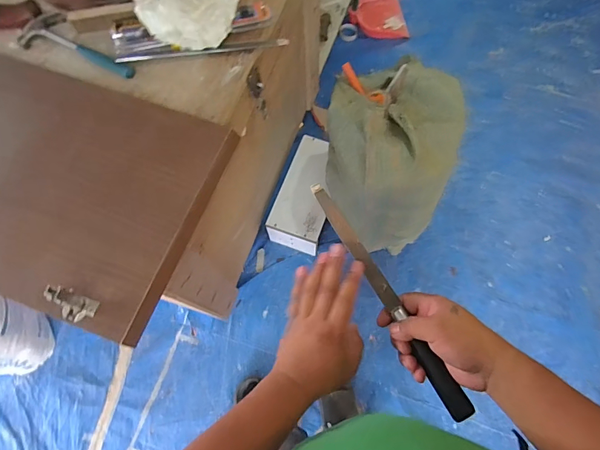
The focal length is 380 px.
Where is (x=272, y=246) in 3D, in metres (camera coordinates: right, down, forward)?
(-0.098, 0.079, 1.400)

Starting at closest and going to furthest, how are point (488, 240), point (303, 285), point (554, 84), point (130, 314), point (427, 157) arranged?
point (303, 285), point (130, 314), point (427, 157), point (488, 240), point (554, 84)

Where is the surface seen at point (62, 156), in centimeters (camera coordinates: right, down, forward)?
(-41.2, -11.9, 68.1)

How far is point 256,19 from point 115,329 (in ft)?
2.088

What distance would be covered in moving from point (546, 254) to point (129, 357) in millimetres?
1517

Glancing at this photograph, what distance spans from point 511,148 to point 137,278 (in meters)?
1.478

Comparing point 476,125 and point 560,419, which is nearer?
point 560,419

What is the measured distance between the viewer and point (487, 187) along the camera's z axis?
4.800 feet

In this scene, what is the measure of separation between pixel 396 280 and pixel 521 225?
20.68 inches

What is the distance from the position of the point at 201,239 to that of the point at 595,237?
1430 mm

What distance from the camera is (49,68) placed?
0.752m

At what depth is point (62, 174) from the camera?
67.1 cm

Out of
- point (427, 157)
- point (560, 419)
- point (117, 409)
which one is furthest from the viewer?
point (117, 409)

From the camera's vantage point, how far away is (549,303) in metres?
1.320

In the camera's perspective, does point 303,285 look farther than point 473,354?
Yes

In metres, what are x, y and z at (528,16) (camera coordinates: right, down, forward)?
(1.092, -0.996, 1.767)

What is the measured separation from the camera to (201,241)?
86.3 centimetres

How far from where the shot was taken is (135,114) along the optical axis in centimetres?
70.4

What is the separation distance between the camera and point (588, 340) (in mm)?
1272

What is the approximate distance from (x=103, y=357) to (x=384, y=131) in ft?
3.778

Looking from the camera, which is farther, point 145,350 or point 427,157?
point 145,350

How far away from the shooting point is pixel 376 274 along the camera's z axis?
46.6cm

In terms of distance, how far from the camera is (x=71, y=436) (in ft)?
4.087
